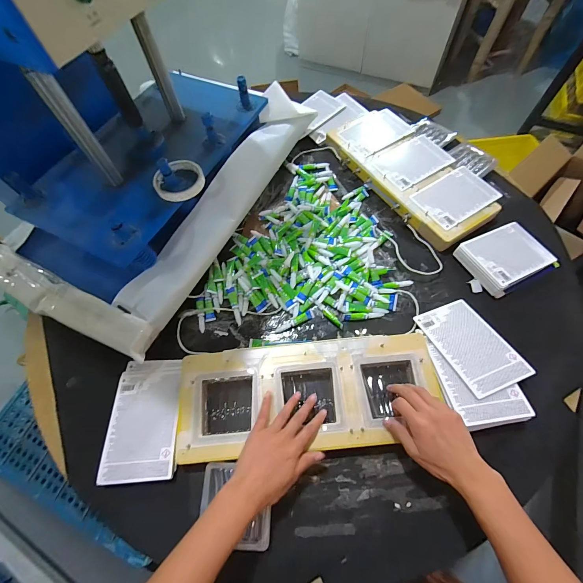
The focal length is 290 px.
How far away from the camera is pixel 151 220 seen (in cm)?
51.3

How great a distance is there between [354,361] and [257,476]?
22.9cm

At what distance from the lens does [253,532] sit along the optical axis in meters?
0.422

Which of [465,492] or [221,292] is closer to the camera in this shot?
[465,492]

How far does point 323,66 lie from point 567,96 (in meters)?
1.587

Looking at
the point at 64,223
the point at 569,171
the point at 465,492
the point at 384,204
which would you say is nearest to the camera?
the point at 465,492

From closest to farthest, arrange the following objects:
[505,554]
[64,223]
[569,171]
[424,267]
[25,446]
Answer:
[505,554]
[64,223]
[424,267]
[25,446]
[569,171]

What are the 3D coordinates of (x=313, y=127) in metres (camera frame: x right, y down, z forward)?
(0.059, -0.444, 0.797)

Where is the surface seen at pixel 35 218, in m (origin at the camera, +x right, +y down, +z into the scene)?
(-0.467, -0.134, 0.537)

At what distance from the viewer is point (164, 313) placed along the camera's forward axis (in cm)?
53.5

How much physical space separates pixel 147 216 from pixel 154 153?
0.529 ft

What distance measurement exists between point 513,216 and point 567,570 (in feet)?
2.031

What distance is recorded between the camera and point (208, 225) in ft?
1.917

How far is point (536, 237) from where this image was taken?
2.060 feet

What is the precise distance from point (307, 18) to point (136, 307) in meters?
2.430

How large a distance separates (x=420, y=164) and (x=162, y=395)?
2.419ft

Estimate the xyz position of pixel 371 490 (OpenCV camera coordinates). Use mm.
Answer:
(123, 307, 454)

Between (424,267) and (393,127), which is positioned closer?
(424,267)

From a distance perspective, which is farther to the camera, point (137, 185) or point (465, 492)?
point (137, 185)

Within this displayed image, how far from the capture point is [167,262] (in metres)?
0.556

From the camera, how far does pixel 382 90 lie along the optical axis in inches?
85.35

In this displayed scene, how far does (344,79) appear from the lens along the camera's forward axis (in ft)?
7.209

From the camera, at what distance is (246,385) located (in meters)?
0.499
